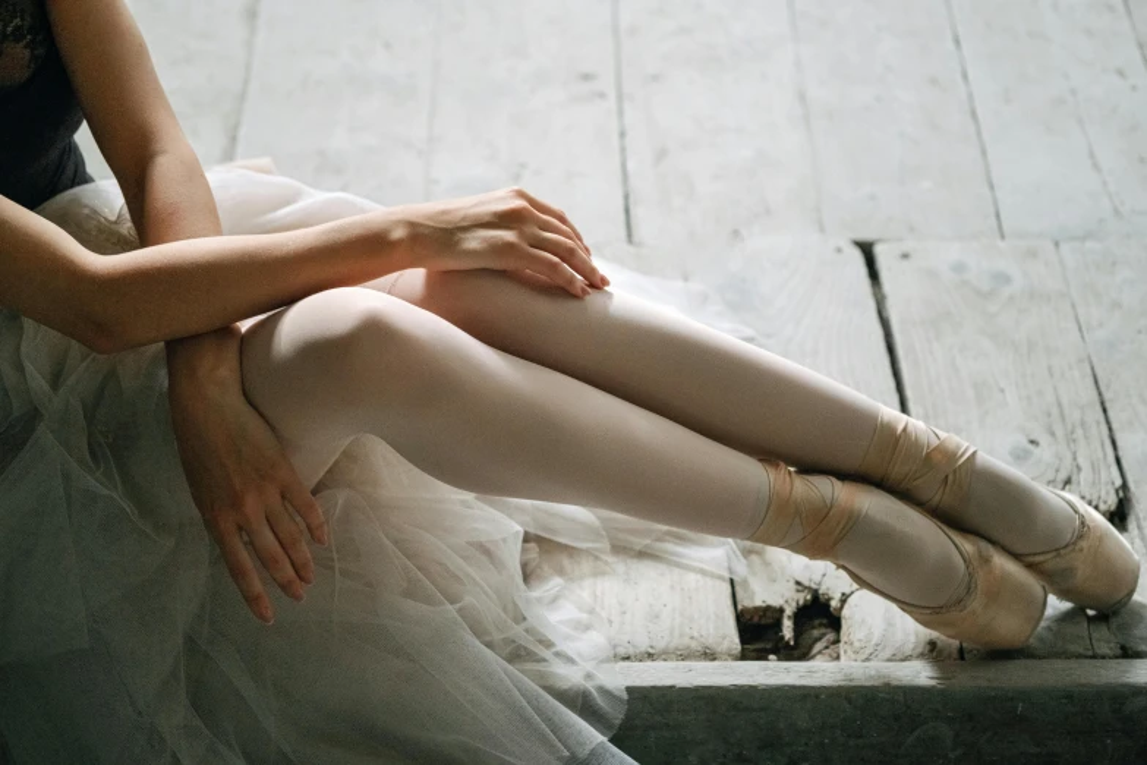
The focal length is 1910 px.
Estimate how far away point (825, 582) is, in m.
1.481
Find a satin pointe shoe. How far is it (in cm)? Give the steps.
Position in the image: (977, 594)
Edges: (772, 497), (1039, 623)
Span in pixels = √((1039 − 772)² + (623 − 497)²) = 295 px
True span ≈ 21.0 cm
Depth = focal length × true span ÷ span in pixels = 1910 × 21.0 ÷ 295 = 136.0 cm
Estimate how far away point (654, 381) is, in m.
1.349
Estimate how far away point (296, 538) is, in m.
1.283
